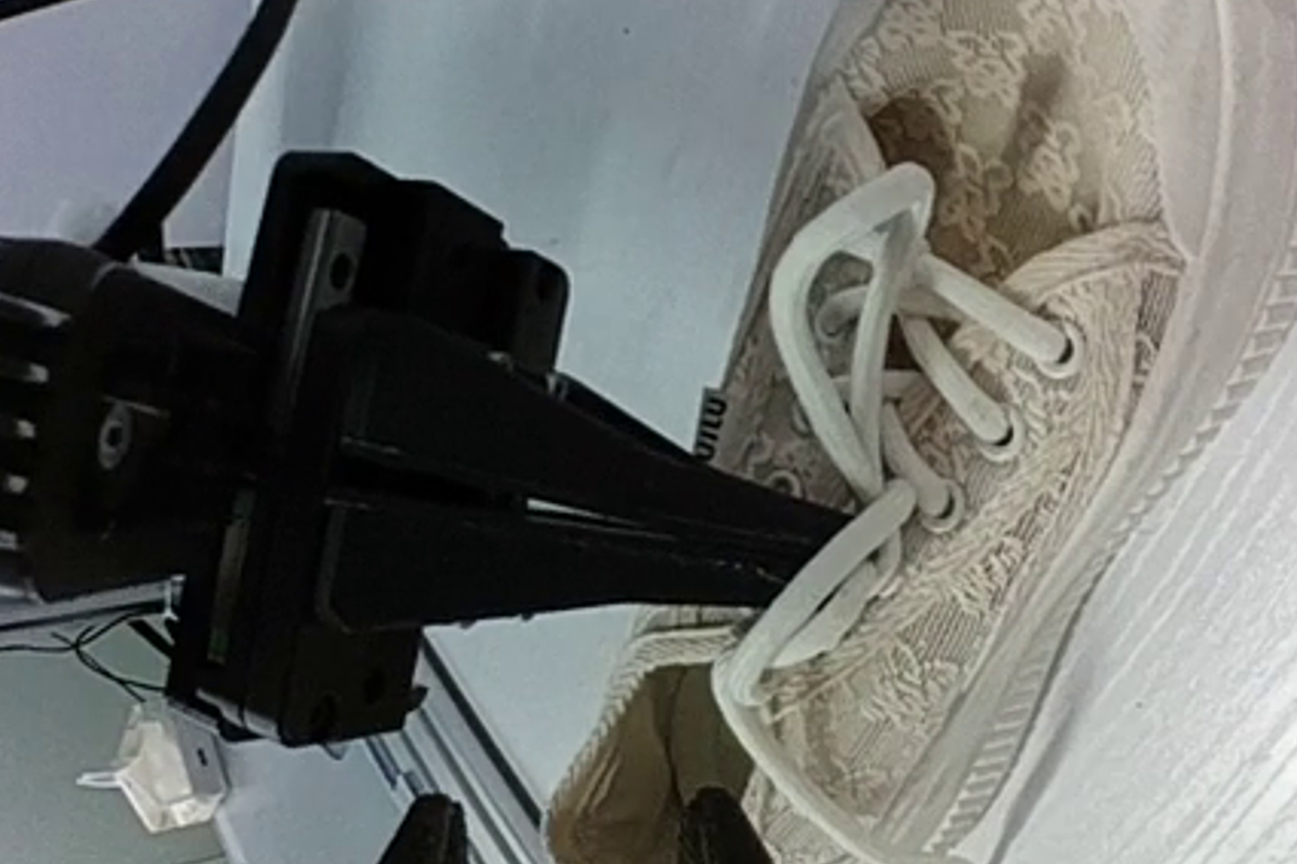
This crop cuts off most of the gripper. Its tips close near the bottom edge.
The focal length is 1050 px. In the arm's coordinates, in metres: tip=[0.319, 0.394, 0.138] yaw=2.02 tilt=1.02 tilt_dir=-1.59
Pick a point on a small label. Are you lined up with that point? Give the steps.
Small label: pixel (709, 401)
Going straight down, the gripper lands at: (1189, 539)
Error right in the image ≈ -0.074 m
Error up in the image ≈ 0.024 m
Image right, in the arm's axes = (cos(yaw), sin(yaw)) = (cos(2.02), sin(2.02)) = (-0.434, 0.901)
Image up, in the arm's axes = (-sin(yaw), cos(yaw)) = (-0.901, -0.434)
Move = error right * image right + error up * image up = -0.074 * (-0.434, 0.901) + 0.024 * (-0.901, -0.434) = (0.010, -0.077) m
Target = tip + move = (0.319, 0.394) + (0.010, -0.077) = (0.329, 0.317) m
Length of the move = sqrt(0.010^2 + (-0.077)^2) = 0.078 m
Lined up (within 0.02 m)? 0.078 >= 0.02, so no
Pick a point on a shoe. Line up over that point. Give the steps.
Shoe: pixel (1069, 160)
Going straight down, the gripper lands at: (1189, 539)
Error right in the image ≈ -0.010 m
Error up in the image ≈ 0.069 m
Image right, in the arm's axes = (cos(yaw), sin(yaw)) = (cos(2.02), sin(2.02)) = (-0.434, 0.901)
Image up, in the arm's axes = (-sin(yaw), cos(yaw)) = (-0.901, -0.434)
Move = error right * image right + error up * image up = -0.010 * (-0.434, 0.901) + 0.069 * (-0.901, -0.434) = (-0.058, -0.039) m
Target = tip + move = (0.319, 0.394) + (-0.058, -0.039) = (0.261, 0.355) m
Length of the move = sqrt((-0.058)^2 + (-0.039)^2) = 0.070 m
Lined up already (within 0.02 m)? 0.070 >= 0.02, so no
